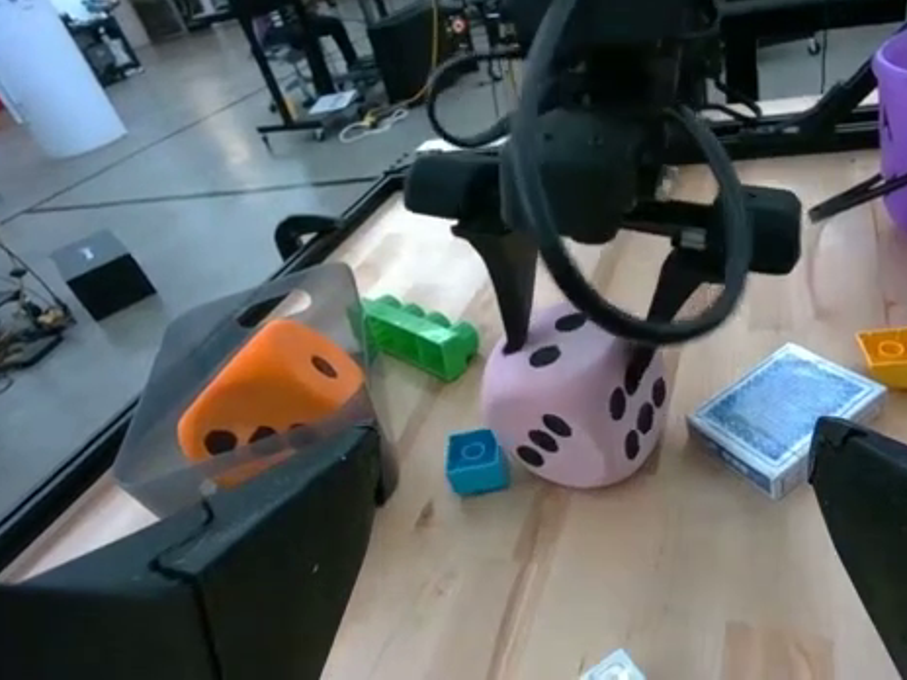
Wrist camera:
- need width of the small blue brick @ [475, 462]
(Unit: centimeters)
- 3.8 cm
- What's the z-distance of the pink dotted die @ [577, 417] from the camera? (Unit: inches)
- 12.3 in
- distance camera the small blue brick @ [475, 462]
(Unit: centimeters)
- 36.6 cm
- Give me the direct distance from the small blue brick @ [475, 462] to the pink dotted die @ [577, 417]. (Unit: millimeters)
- 85 mm
